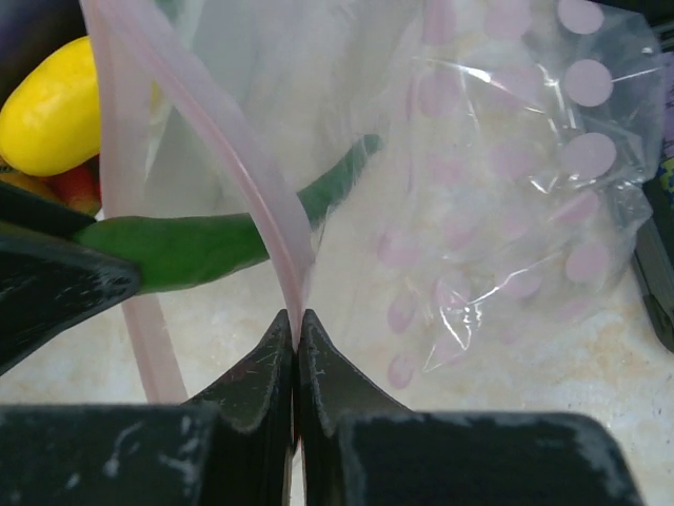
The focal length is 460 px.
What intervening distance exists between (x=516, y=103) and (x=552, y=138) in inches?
1.24

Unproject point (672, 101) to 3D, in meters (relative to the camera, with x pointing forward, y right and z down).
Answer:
(0.296, 0.210, -0.095)

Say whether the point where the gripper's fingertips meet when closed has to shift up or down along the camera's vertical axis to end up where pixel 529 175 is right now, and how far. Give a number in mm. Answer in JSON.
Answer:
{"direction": "up", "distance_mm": 71}

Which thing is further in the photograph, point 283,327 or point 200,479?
point 283,327

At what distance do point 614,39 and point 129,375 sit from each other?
1.505ft

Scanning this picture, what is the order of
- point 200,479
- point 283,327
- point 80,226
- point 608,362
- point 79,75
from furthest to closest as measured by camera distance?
1. point 608,362
2. point 79,75
3. point 80,226
4. point 283,327
5. point 200,479

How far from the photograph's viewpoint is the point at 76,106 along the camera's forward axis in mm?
239

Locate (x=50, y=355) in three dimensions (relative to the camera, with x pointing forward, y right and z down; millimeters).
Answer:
(434, -287, 103)

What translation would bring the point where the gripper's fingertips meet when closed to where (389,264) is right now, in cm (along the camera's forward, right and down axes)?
(18.3, 5.0, -1.3)

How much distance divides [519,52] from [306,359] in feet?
0.911

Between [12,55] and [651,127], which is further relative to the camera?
[651,127]

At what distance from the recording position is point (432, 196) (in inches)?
12.65

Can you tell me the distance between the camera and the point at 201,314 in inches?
16.00

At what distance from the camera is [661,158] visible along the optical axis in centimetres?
29.7

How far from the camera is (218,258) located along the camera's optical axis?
0.173 m

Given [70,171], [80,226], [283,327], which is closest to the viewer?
[283,327]

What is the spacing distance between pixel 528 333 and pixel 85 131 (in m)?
0.323

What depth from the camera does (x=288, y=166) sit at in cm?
35.1

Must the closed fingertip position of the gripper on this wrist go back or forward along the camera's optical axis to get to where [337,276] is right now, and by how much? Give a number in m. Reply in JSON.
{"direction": "forward", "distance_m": 0.192}

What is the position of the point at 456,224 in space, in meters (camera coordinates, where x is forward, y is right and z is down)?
(0.315, 0.081, -0.020)

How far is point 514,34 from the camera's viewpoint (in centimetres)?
29.8

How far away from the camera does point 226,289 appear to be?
0.406 meters

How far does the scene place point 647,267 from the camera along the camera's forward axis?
30.9 centimetres

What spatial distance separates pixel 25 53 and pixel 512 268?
32.6 centimetres

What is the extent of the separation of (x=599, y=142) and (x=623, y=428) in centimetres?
19.0

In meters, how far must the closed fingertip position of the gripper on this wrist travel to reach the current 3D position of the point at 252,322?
0.256

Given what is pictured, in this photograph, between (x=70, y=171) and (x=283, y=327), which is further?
(x=70, y=171)
